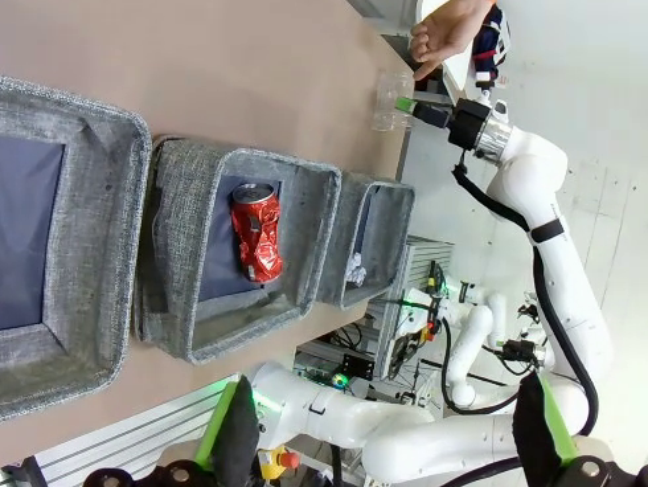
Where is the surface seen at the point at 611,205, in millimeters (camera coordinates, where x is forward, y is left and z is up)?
(3106, -2124, 301)

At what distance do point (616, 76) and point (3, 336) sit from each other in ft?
12.171

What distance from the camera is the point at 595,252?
3.155 m

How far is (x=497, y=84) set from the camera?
3416 millimetres

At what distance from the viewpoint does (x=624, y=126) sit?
3029 millimetres

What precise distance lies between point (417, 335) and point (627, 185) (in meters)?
2.157

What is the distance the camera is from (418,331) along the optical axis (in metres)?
2.220

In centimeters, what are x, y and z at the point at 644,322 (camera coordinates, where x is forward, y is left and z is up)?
(297.0, -237.7, -57.0)

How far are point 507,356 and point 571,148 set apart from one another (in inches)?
84.42

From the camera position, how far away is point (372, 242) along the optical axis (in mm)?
1031

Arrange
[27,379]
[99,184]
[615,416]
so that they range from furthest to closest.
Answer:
[615,416] → [99,184] → [27,379]

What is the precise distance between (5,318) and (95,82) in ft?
0.701

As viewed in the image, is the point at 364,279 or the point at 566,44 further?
the point at 566,44

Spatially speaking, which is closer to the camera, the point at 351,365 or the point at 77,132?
the point at 77,132

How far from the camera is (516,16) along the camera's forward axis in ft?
8.393

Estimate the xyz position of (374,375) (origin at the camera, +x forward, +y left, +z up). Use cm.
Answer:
(206.6, -22.3, -58.5)

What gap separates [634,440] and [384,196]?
11.147 feet

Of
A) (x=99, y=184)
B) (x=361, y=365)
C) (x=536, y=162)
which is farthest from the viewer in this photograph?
(x=361, y=365)

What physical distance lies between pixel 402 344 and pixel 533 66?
2518mm

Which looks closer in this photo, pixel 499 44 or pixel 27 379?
pixel 27 379

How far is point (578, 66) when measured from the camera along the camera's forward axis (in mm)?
3003

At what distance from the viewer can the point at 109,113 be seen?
31.6 cm

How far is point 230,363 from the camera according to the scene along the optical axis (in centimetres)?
67.2
